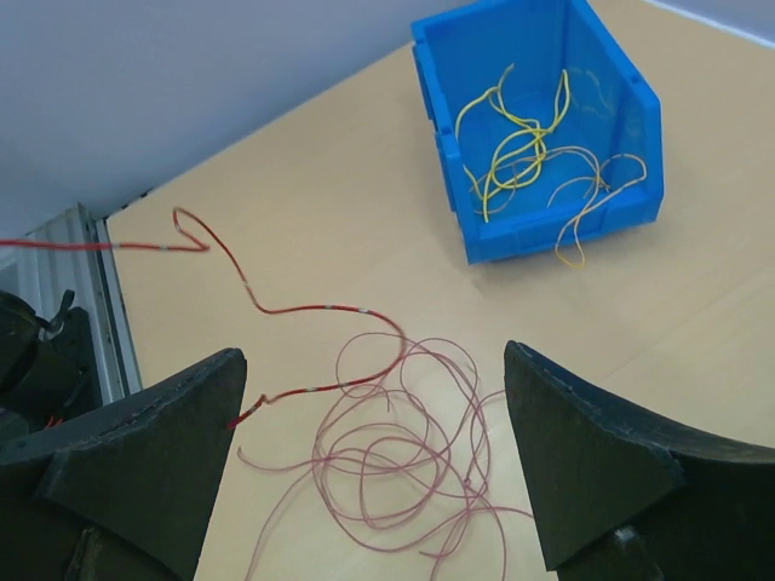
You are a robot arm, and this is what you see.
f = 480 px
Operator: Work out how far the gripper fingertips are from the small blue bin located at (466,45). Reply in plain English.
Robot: 0.414 meters.
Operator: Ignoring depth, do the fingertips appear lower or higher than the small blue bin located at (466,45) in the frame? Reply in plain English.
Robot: The fingertips are lower in the frame.
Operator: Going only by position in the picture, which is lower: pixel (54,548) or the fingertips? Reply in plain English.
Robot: In the picture, pixel (54,548) appears lower than the fingertips.
